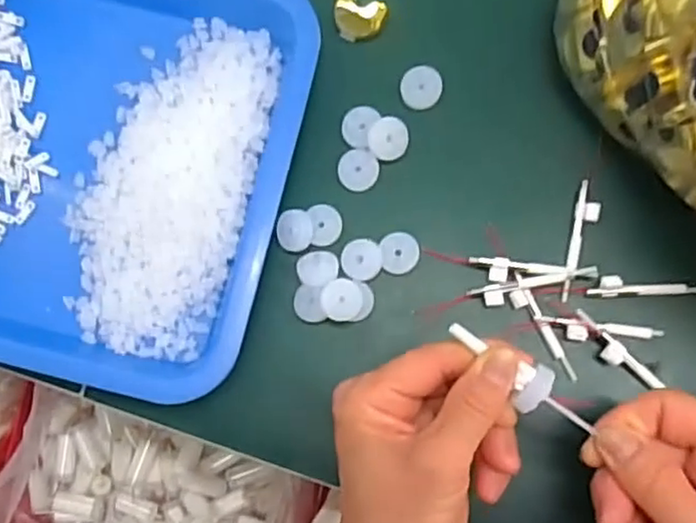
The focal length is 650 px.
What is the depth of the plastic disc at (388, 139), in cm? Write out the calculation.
Opposite edges: (388, 116), (388, 162)
Actual span ≈ 2.4 cm
Span in the image = 162 - 116 = 46 px
Depth = focal length × actual span / span in the image = 650 × 2.4 / 46 = 33.9 cm
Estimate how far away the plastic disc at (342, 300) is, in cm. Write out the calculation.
Opposite edges: (341, 277), (341, 322)
Actual span ≈ 2.2 cm
Span in the image = 322 - 277 = 45 px
Depth = focal length × actual span / span in the image = 650 × 2.2 / 45 = 31.8 cm
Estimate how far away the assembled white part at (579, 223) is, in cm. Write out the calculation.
Opposite edges: (582, 180), (570, 297)
Actual span ≈ 5.7 cm
Span in the image = √((582 - 570)² + (297 - 180)²) = 118 px
Depth = focal length × actual span / span in the image = 650 × 5.7 / 118 = 31.4 cm
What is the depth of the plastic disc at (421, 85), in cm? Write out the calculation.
Opposite edges: (421, 65), (421, 111)
Actual span ≈ 2.4 cm
Span in the image = 111 - 65 = 46 px
Depth = focal length × actual span / span in the image = 650 × 2.4 / 46 = 33.9 cm
